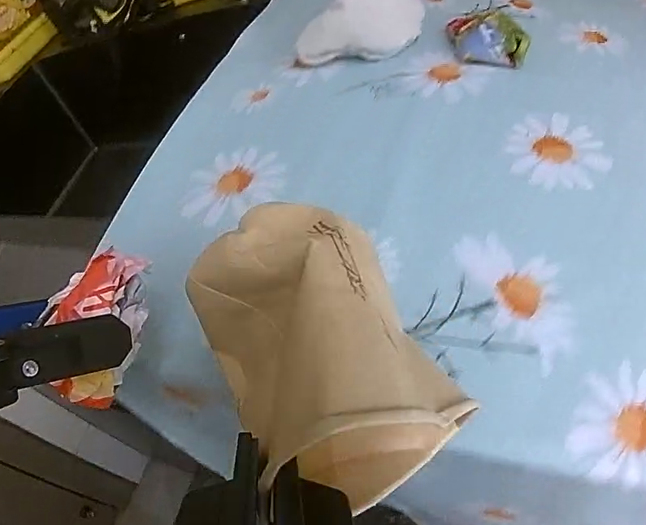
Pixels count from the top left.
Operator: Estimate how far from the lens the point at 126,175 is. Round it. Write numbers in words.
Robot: sixty-seven centimetres
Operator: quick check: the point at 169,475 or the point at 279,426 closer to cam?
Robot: the point at 279,426
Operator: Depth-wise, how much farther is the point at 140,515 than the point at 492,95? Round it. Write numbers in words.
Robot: seventy-two centimetres
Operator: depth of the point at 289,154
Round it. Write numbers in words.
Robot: thirty centimetres
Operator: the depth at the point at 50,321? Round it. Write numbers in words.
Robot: seventeen centimetres
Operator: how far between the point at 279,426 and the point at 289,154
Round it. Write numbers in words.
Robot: twenty-two centimetres
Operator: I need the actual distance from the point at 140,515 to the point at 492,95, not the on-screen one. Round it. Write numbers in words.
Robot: one hundred thirteen centimetres
